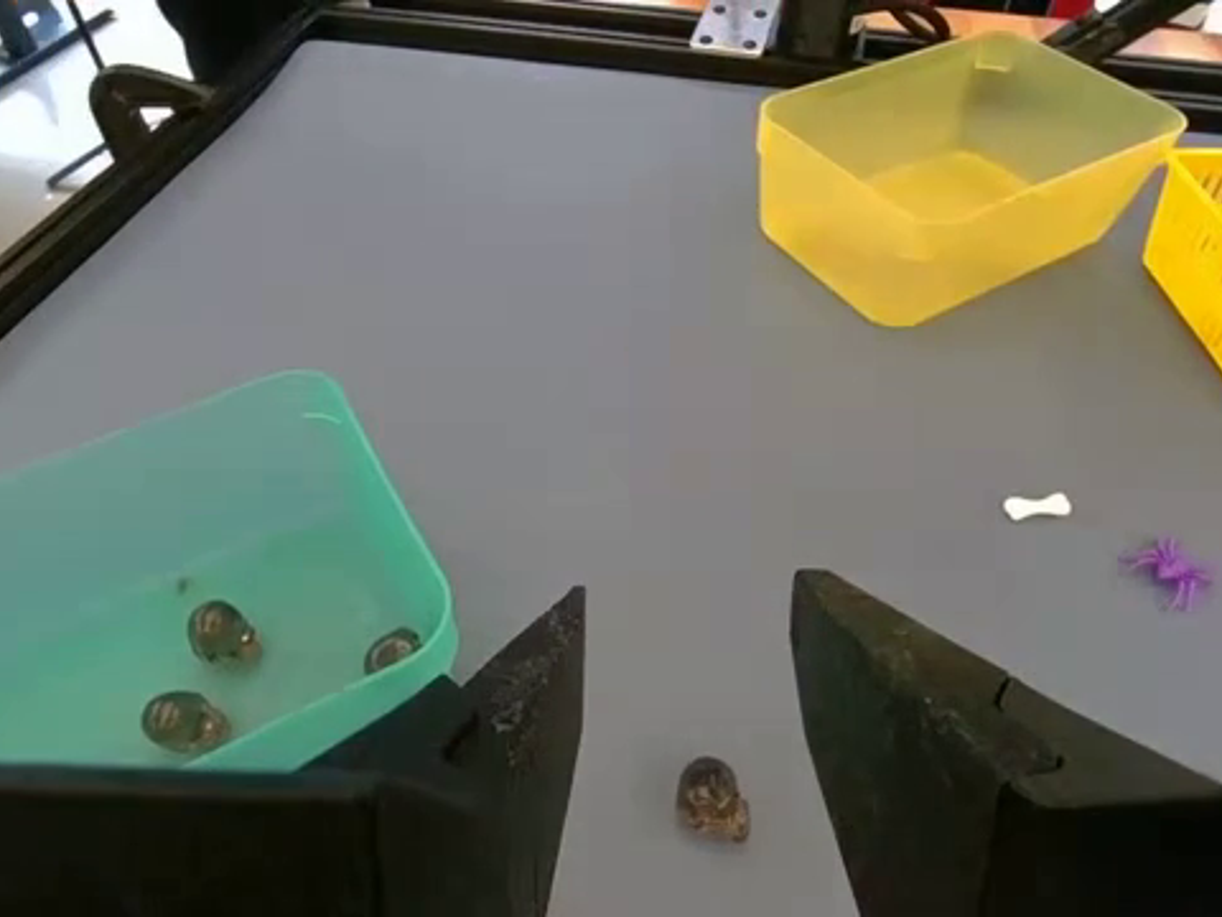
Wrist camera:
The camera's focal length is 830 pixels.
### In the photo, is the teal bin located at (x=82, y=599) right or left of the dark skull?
left

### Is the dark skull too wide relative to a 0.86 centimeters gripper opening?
Yes.

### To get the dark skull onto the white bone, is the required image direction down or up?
up

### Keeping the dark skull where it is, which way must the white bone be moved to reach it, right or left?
left

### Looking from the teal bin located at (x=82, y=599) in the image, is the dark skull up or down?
down

